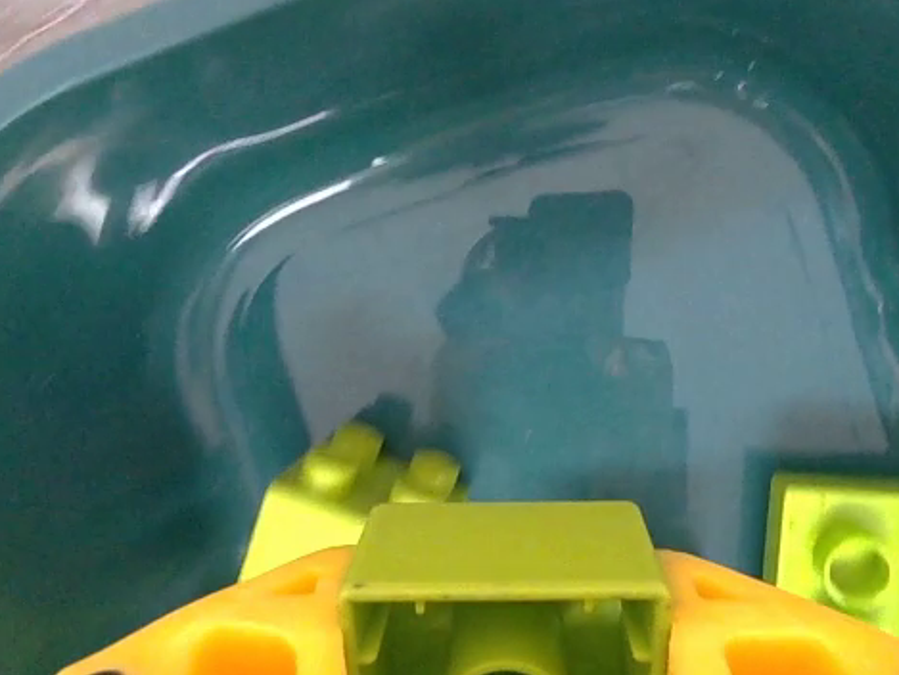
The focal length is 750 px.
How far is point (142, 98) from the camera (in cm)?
9.4
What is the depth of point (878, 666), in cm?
6.4
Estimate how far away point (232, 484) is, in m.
0.16
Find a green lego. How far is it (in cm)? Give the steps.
Position in the image: (507, 626)
Edge pixels: (344, 638), (668, 638)
Size in pixels = 668 - 344 = 324 px
Physical size ≈ 3.0 cm
Distance from the camera = focal length × physical size / size in pixels = 750 × 3.0 / 324 = 6.9 cm
